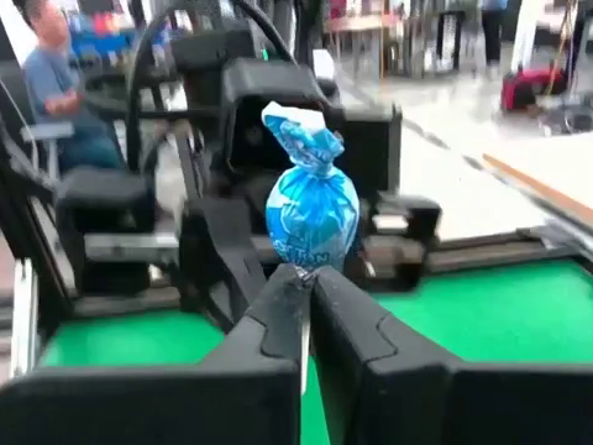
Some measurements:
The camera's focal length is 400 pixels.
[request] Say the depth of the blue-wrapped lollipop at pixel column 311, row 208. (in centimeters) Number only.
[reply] 10.1
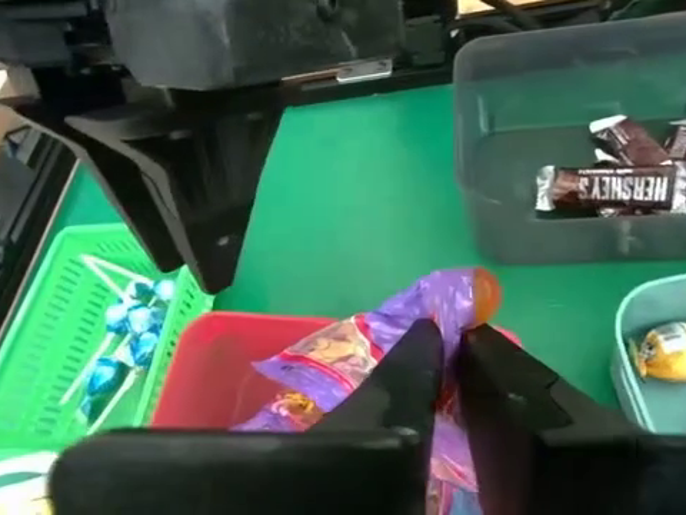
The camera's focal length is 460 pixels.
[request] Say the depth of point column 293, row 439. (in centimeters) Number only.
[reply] 3.6
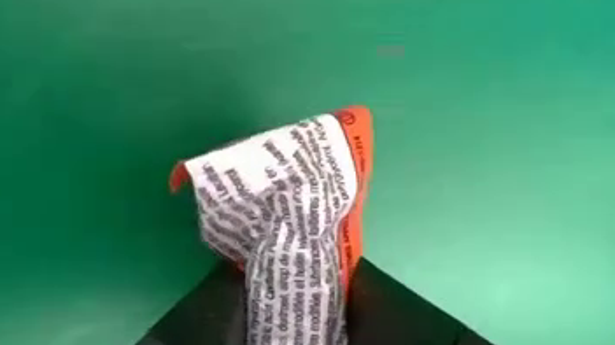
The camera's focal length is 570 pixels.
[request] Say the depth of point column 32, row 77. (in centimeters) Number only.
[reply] 8.5
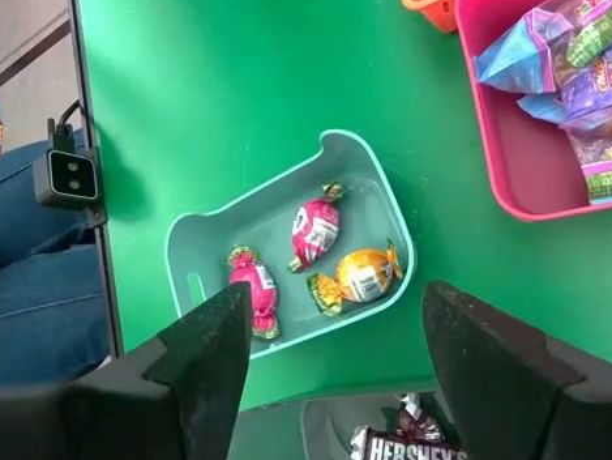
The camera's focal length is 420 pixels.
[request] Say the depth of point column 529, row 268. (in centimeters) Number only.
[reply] 24.0
